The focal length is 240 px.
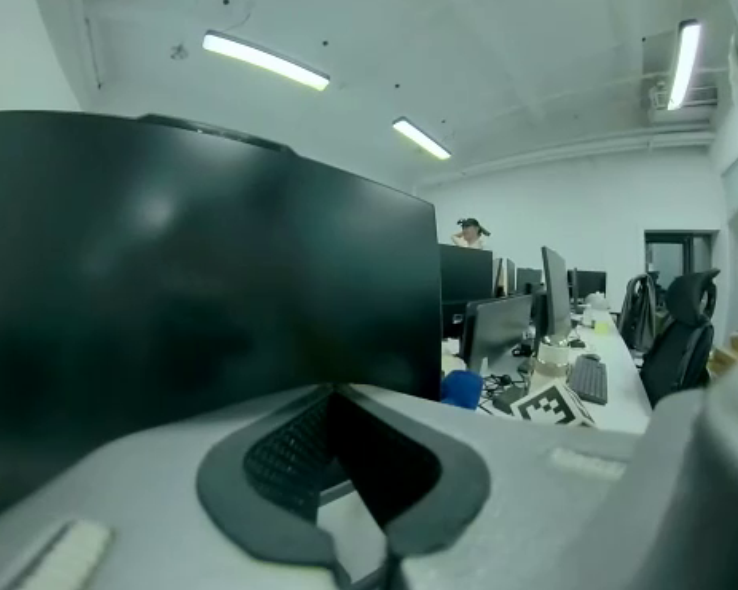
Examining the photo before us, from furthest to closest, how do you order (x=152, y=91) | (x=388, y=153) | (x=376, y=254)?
(x=388, y=153)
(x=152, y=91)
(x=376, y=254)

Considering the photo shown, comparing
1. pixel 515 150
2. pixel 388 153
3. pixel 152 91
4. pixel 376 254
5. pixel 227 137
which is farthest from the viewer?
pixel 388 153

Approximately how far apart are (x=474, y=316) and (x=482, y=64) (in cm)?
293.7

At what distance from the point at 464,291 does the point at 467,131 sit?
3435mm

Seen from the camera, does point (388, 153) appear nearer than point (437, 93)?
No

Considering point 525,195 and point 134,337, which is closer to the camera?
point 134,337

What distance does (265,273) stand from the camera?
0.549ft

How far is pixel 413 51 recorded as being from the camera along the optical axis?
5.908 ft

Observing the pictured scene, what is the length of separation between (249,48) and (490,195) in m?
3.675

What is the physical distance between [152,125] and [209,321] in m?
0.151

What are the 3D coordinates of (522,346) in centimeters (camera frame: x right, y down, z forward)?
(72.0, 25.3, 107.0)

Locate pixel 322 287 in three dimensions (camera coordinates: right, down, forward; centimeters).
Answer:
(-3.9, -0.6, 20.1)

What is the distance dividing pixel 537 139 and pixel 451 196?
64.89 inches

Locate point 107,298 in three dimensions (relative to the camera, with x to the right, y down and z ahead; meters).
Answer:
(-0.157, 0.008, 0.096)

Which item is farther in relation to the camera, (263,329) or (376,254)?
(376,254)

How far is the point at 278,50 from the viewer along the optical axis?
5.258ft

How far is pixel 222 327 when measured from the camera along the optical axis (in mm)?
147

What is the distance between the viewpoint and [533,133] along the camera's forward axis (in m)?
2.859

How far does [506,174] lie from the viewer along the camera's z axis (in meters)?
3.265

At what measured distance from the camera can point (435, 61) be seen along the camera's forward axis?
1.915 metres

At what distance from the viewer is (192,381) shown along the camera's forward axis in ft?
0.436

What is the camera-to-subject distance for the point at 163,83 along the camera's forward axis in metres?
1.524

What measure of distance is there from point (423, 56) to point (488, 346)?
2.876m
